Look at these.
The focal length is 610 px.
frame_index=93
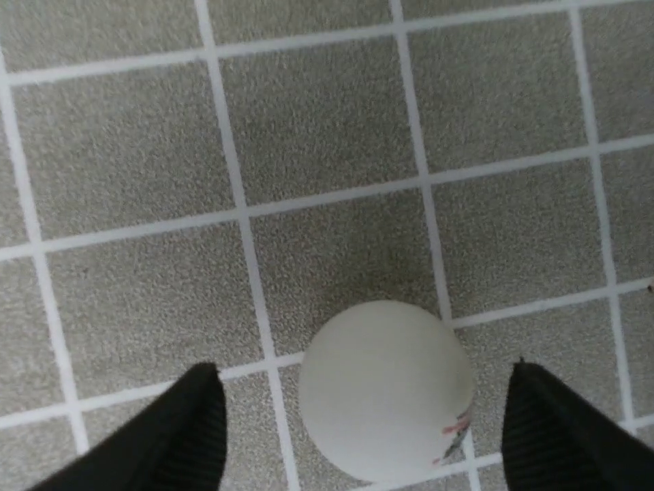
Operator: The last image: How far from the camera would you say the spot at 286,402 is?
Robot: about 6 inches
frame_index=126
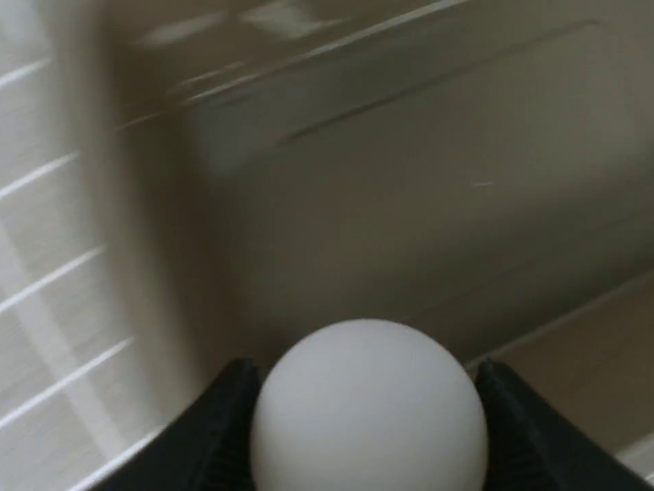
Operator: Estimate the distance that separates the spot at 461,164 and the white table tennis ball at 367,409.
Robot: about 9 inches
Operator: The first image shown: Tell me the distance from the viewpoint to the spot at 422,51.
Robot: about 6 inches
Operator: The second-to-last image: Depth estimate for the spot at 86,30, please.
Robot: about 6 inches
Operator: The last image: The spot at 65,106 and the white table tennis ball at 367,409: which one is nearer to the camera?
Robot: the white table tennis ball at 367,409
